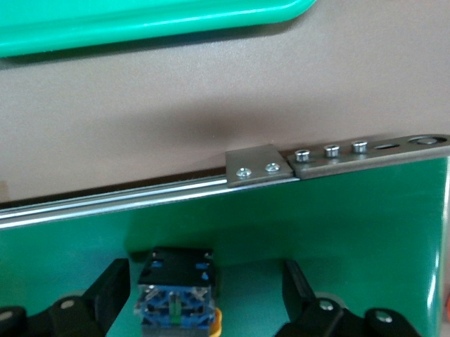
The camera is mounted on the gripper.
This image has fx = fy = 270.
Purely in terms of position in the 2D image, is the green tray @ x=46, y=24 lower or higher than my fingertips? Higher
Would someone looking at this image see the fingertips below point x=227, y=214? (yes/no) Yes
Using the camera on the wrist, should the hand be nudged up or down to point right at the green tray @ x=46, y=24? Up
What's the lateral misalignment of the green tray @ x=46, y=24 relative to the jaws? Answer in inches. Left: 4.0in
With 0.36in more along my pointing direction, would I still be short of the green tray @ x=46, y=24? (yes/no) Yes
